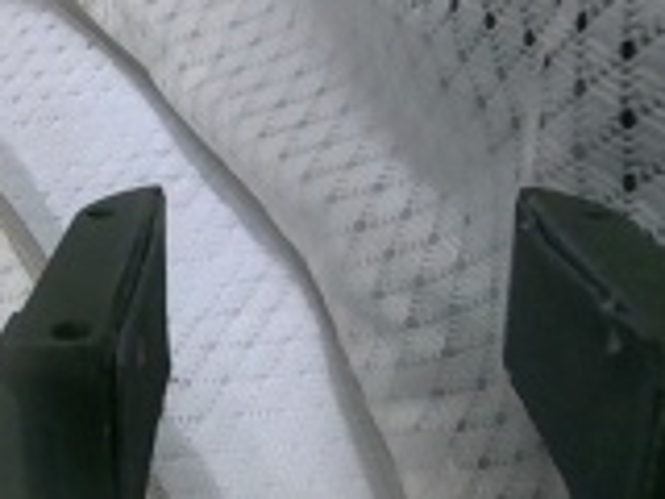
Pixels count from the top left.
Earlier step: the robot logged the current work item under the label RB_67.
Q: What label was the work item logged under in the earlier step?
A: The work item was logged under the label RB_67.
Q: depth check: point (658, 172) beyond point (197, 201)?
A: nope
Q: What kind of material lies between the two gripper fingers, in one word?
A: Fabric
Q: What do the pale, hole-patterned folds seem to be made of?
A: Perforated or mesh-like fabric
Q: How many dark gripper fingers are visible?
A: Two fingers
